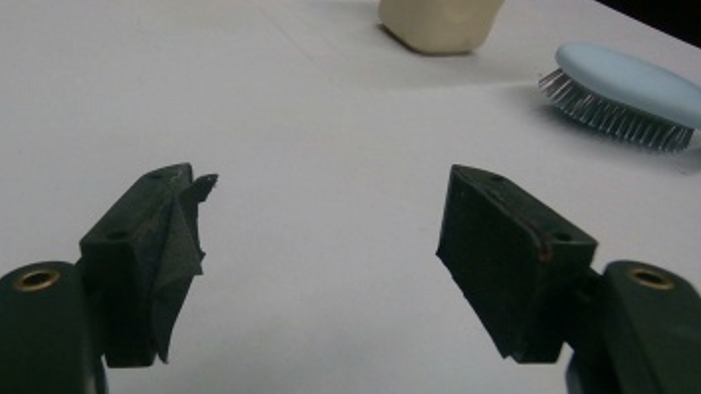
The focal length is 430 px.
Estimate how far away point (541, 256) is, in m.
0.07
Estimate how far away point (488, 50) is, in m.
0.40
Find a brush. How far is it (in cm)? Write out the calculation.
Pixel: (614, 92)
Opposite edges: (616, 135), (644, 61)
Span in pixels = sqrt((644 - 616)^2 + (135 - 61)^2) = 79 px
Physical span: about 5.4 cm
Depth = focal length * physical span / span in pixels = 430 * 5.4 / 79 = 29.4 cm
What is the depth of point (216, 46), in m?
0.31
